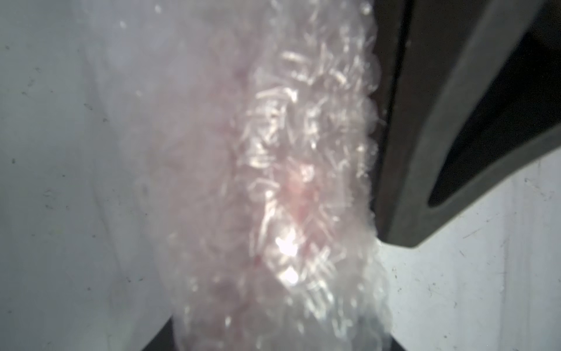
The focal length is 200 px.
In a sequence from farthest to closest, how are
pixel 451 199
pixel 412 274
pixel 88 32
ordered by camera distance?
pixel 412 274, pixel 88 32, pixel 451 199

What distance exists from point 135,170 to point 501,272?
0.740 feet

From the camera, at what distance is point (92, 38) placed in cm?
9.8

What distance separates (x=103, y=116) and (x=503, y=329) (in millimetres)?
266

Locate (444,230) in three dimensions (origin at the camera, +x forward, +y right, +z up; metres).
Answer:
(0.118, 0.101, -0.032)

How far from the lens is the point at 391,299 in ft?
0.390

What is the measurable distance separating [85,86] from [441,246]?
21.5 cm

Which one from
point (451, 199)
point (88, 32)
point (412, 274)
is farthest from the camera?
point (412, 274)

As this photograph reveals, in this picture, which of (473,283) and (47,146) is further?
(473,283)

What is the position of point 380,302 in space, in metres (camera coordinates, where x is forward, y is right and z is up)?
(0.112, 0.059, -0.069)

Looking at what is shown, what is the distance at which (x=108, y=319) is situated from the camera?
109 millimetres

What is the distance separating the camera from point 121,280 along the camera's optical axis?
108mm

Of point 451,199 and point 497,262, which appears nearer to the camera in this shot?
point 451,199

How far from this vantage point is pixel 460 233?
4.69 inches

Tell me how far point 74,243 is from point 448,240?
213 mm

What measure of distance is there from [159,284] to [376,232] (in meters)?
0.116

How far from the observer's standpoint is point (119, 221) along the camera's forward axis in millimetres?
106

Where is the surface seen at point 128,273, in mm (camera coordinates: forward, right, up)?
(108, -82, -52)

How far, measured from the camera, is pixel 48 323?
0.352ft

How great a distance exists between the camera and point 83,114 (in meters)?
0.101

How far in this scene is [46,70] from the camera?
98 millimetres

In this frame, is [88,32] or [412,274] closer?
[88,32]

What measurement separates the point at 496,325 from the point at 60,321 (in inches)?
10.29
